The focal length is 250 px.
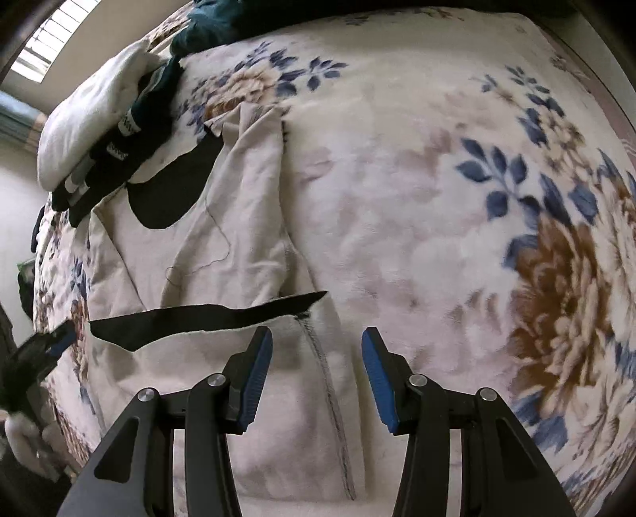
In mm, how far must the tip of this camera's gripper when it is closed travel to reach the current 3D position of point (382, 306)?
48

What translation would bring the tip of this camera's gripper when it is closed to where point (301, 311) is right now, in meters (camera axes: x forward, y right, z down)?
(0.004, -0.010, -0.013)

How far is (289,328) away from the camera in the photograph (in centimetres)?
13.4

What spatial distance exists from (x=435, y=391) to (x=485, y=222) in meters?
0.132

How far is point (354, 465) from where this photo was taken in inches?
4.82

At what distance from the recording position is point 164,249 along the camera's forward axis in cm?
21.0

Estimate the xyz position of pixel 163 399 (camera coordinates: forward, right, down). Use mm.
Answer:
(65, -54, 46)

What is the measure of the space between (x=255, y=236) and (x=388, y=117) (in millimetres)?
146

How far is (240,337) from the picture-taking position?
0.132 m

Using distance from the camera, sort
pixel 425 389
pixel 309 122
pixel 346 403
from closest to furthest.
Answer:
pixel 425 389 → pixel 346 403 → pixel 309 122

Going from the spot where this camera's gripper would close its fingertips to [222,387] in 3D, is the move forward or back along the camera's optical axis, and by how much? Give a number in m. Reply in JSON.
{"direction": "back", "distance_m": 0.059}

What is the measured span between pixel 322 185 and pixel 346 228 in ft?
0.129

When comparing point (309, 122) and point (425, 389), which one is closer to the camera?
point (425, 389)

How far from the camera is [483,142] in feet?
0.485

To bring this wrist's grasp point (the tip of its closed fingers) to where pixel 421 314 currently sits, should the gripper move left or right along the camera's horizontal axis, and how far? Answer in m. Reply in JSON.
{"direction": "right", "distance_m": 0.066}

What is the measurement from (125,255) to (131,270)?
27mm

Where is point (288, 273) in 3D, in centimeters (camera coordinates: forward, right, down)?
(15.7, -1.9, 0.3)

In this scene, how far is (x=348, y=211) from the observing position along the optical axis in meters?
0.168

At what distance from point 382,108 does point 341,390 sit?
0.217 m

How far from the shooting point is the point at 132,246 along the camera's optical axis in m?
0.225

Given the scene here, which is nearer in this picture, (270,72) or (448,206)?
(448,206)

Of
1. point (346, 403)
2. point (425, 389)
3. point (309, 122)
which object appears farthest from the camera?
point (309, 122)

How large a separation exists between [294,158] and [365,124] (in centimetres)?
6.6

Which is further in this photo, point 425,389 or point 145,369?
point 145,369

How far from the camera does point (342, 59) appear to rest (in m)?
0.192

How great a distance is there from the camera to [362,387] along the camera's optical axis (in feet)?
0.475

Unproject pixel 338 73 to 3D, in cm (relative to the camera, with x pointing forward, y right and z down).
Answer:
(19.0, 2.2, -19.7)
